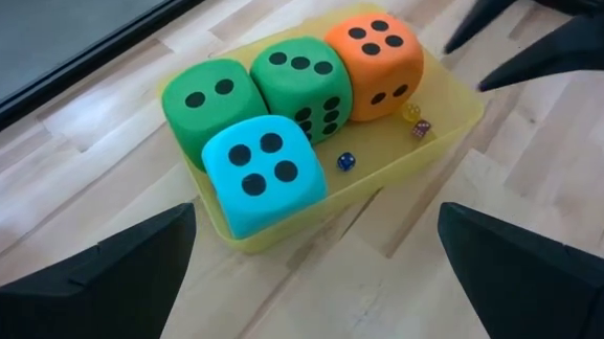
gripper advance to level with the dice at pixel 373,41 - 239 mm
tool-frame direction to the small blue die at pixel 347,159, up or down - Down
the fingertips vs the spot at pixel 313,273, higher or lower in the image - Higher
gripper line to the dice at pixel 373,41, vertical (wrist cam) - Up: 48 mm
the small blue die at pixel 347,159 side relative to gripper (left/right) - Right
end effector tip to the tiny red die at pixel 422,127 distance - 279 mm
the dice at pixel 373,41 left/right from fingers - Right: 68 mm
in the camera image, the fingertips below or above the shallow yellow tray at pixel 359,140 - Below
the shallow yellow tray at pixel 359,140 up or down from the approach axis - Down
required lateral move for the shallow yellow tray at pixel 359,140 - Right
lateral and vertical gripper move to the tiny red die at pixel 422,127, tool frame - Right: 128 mm, down: 37 mm
